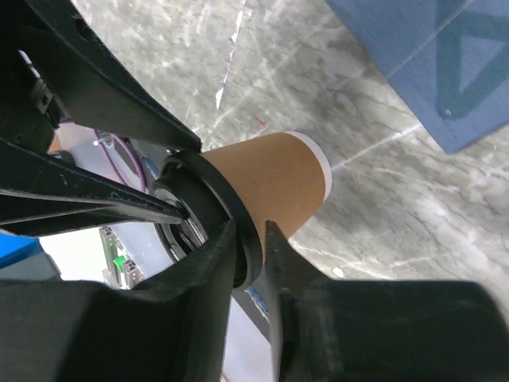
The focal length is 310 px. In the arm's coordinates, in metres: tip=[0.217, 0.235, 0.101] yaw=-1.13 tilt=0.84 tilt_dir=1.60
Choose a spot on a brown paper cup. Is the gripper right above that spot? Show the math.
Brown paper cup: pixel (280, 174)
Where the gripper would land: (252, 226)
Gap right in the image ≈ -0.017 m (measured parallel to the ground, though from here the point appears right of the landing spot)
Gap up in the image ≈ 0.006 m
Image right, in the arm's axes = (cos(yaw), sin(yaw)) = (cos(-1.13), sin(-1.13)) = (0.427, -0.904)
Image up, in the arm's axes = (-sin(yaw), cos(yaw)) = (0.904, 0.427)
Move = gap right × image right + gap up × image up = -0.017 × (0.427, -0.904) + 0.006 × (0.904, 0.427) = (-0.002, 0.018) m
Target = tip + move = (0.217, 0.235) + (-0.002, 0.018) = (0.215, 0.253) m
Length of the move = √((-0.002)² + 0.018²) = 0.018 m
Lined up (within 0.02 m)? 0.018 < 0.02, so yes
